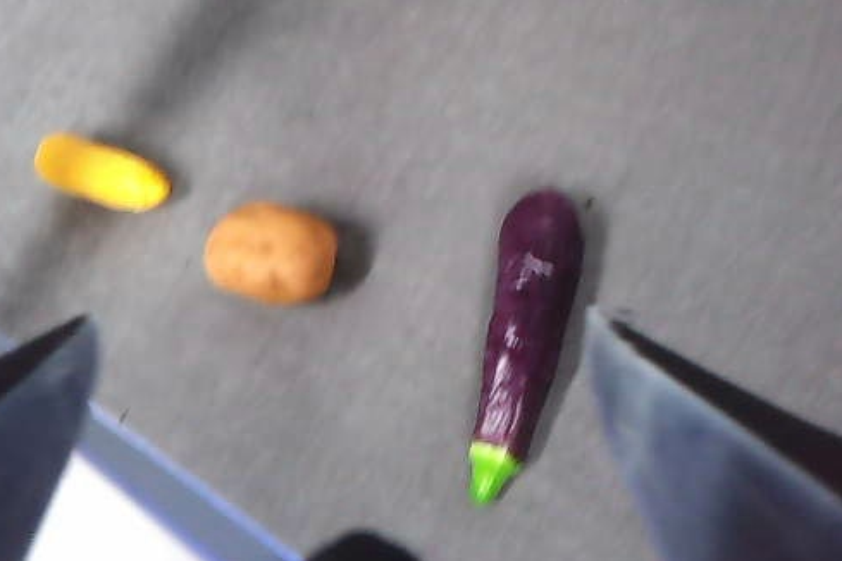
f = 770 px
1. Suppose a coordinate system puts the potato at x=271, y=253 at a lower x than the eggplant. Toward which image side, right or left, does x increase?
Right
2. If the potato gets towed away from the middle of the image, which side goes last, right or left?
Right
